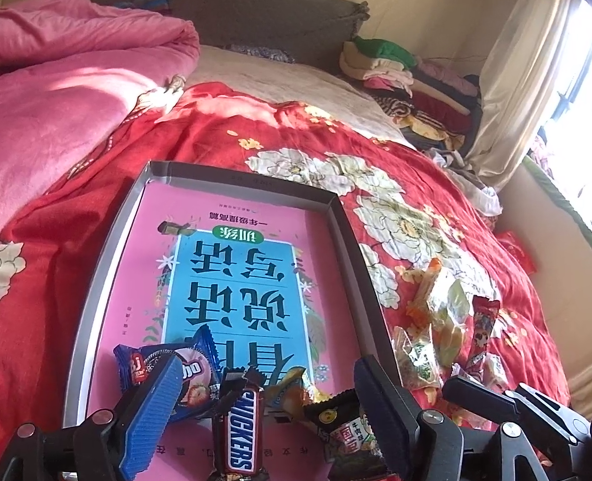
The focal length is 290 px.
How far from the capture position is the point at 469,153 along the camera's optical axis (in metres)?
1.605

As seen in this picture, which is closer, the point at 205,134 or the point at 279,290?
the point at 279,290

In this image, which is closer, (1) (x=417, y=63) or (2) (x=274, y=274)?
(2) (x=274, y=274)

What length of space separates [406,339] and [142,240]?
9.92 inches

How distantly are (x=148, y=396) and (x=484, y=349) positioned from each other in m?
0.319

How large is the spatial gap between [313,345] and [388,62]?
1.810 metres

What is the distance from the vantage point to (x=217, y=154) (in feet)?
1.255

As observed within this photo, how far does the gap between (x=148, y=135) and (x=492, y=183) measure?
1.851 m

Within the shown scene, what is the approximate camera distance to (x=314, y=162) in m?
0.471

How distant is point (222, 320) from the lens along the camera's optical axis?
214mm

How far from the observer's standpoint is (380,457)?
13.5 cm

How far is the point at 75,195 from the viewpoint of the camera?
0.242 m

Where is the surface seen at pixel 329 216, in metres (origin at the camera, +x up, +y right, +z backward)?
(0.029, 0.041, -0.349)

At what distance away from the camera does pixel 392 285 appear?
313mm

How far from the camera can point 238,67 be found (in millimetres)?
1036

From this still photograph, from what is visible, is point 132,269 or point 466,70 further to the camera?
point 466,70

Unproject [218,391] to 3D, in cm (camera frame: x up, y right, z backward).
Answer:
(-8.6, -4.4, -14.6)
